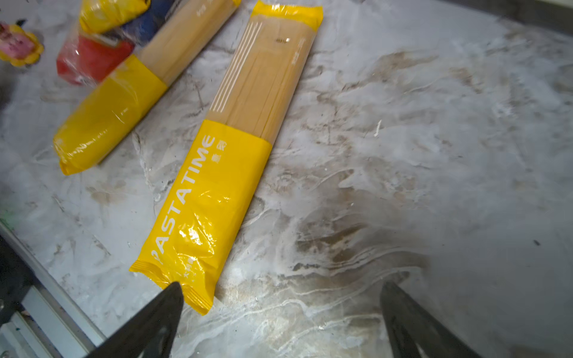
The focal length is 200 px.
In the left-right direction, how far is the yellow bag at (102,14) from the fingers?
20.9 cm left, more or less.

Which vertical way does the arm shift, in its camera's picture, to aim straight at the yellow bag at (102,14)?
It's up.

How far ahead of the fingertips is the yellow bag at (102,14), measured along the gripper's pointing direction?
The yellow bag at (102,14): 23.5 cm.

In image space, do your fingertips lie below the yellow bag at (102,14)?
Yes.

